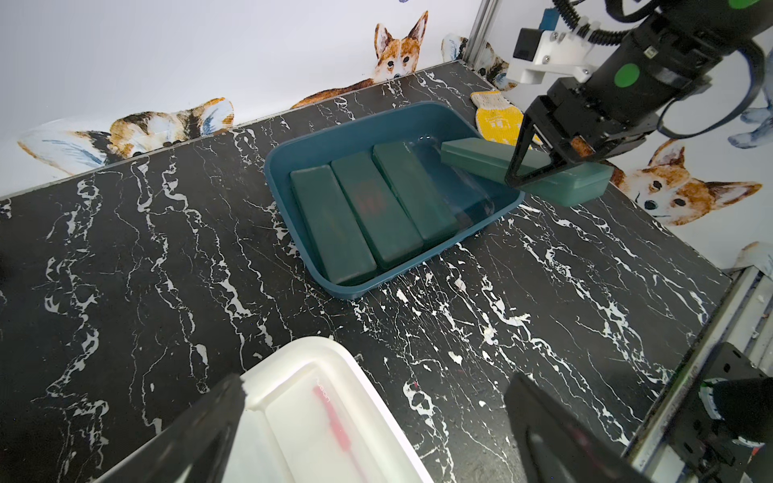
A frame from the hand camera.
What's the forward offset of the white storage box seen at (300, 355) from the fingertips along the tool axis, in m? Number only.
0.132

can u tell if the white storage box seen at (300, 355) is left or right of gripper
left

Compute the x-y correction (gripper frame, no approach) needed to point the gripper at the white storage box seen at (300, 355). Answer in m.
0.079 to the left / 0.139 down

